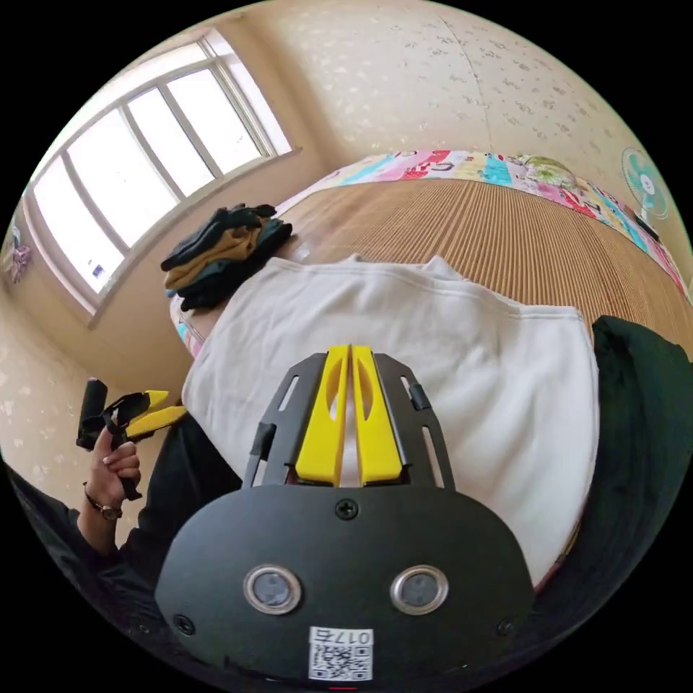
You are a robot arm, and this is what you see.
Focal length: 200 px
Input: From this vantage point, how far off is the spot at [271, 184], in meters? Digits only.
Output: 1.10
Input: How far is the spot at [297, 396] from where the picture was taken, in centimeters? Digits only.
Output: 9
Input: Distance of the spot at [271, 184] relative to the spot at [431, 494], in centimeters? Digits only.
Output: 174
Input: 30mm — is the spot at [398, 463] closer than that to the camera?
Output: no
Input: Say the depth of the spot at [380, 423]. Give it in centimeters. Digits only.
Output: 8
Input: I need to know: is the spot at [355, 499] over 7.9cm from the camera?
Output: no
